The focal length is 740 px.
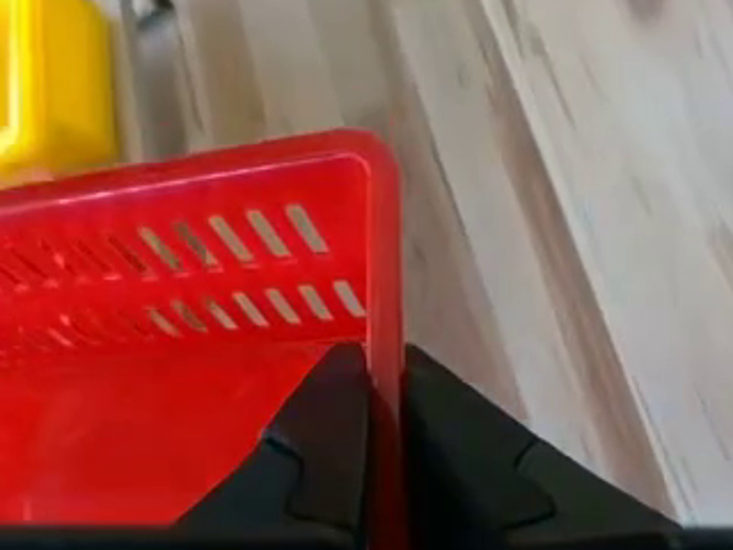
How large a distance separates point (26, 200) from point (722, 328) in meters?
0.26

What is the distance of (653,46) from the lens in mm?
315

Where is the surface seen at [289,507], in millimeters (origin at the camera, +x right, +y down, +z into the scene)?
(-6, 19, 61)

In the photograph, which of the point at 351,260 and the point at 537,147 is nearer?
the point at 351,260

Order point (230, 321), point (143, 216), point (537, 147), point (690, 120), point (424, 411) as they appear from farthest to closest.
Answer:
point (537, 147) → point (690, 120) → point (230, 321) → point (143, 216) → point (424, 411)

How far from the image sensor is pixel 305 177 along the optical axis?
12.0 cm

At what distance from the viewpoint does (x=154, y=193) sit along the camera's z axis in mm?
125

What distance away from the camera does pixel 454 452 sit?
7.3cm

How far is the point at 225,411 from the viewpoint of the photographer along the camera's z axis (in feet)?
0.52

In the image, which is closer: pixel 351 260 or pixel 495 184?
pixel 351 260

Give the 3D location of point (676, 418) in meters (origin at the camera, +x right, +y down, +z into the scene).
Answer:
(0.121, 0.056, 0.298)

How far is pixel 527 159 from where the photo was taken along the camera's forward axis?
0.34 meters

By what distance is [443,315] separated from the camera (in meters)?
0.35

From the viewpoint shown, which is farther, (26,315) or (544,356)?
(544,356)

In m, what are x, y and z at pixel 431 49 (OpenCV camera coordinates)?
(0.032, -0.112, 0.366)

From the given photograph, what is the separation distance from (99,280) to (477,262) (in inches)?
8.83

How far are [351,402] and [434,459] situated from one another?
1.3 cm

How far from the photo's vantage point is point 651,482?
0.988 feet

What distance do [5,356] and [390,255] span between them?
0.379ft

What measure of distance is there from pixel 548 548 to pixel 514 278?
0.941ft

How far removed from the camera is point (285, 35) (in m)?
0.41

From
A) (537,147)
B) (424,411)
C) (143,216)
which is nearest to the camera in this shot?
(424,411)

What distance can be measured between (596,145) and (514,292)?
7.2 cm
